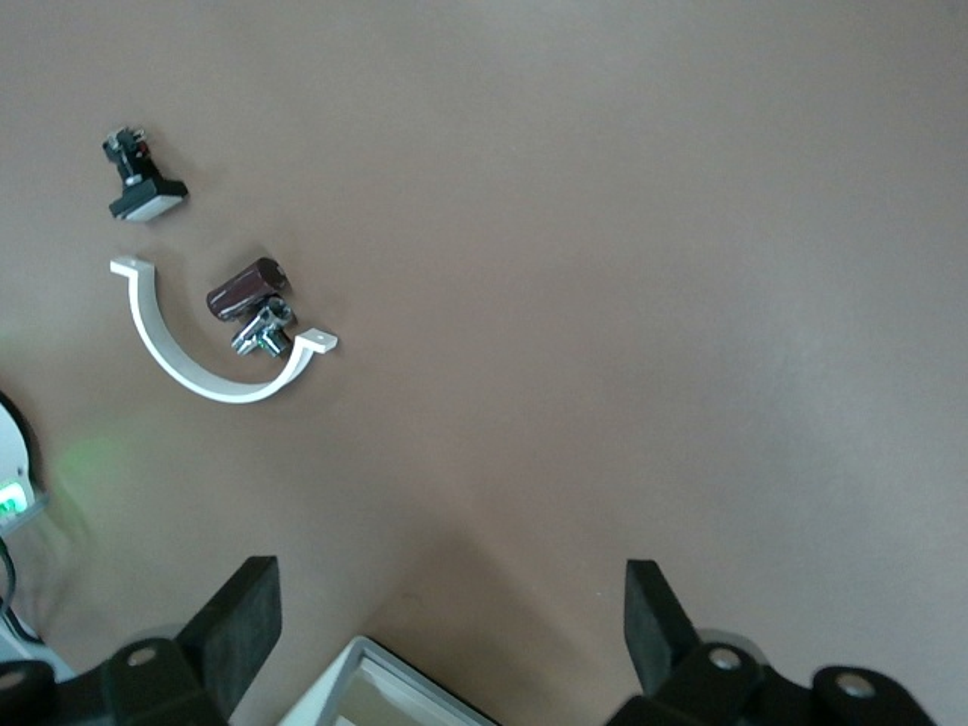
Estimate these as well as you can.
What left-right and up-down translation of the end effector aligns it with the white curved clip, leaving depth alone? (Unit: inches) Format: JSON Positive means left and down. -> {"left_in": 5.2, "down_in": -2.3}
By how much should the gripper move forward to bring its tips level with the white curved clip? (Unit: inches) Format: JSON -> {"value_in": 12.2}
